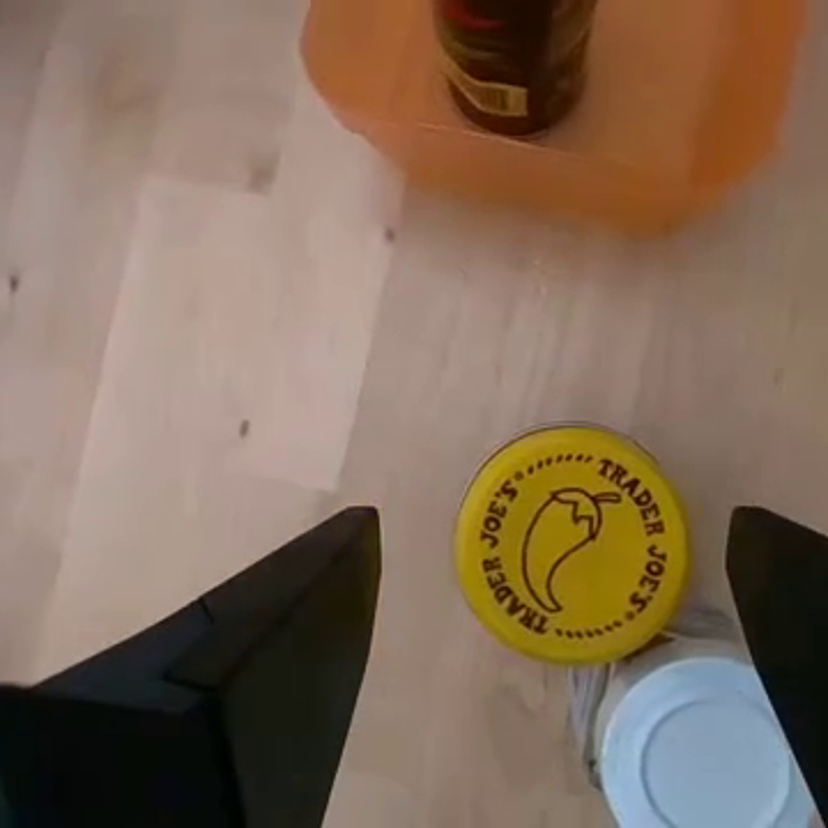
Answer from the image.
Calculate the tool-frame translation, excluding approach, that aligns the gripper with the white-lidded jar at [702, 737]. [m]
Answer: 0.033 meters right; 0.054 meters down
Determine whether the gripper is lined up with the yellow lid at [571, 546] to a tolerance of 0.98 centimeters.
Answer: No
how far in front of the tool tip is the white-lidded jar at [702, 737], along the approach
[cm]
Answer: About 2.0 centimeters
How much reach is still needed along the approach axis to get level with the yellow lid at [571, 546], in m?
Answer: About 0.035 meters
